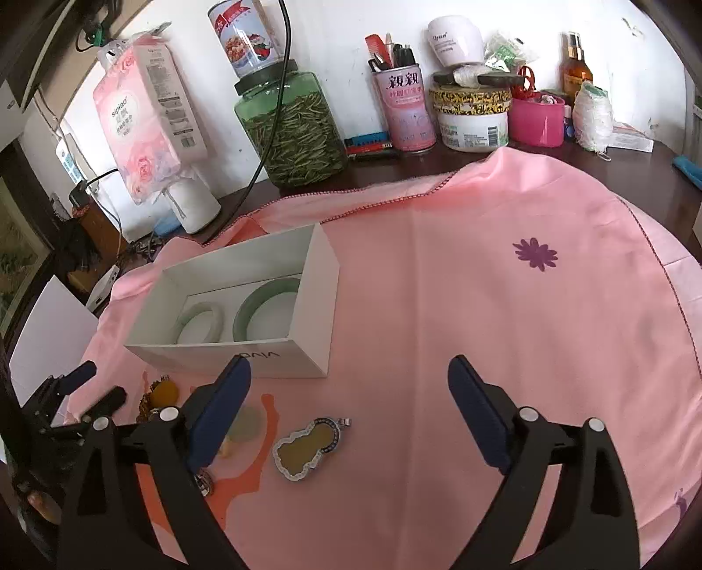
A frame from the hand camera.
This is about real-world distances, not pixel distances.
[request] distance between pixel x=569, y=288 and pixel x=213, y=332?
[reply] 27cm
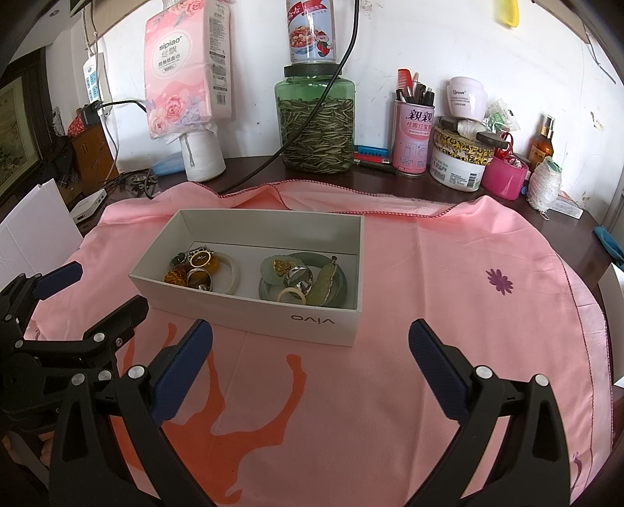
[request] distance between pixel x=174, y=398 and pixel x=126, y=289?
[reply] 21cm
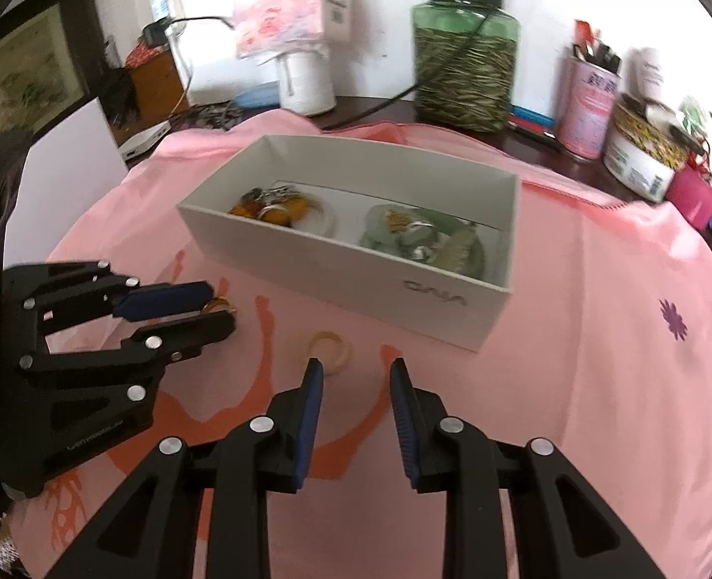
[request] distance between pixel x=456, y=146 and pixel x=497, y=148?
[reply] 7cm
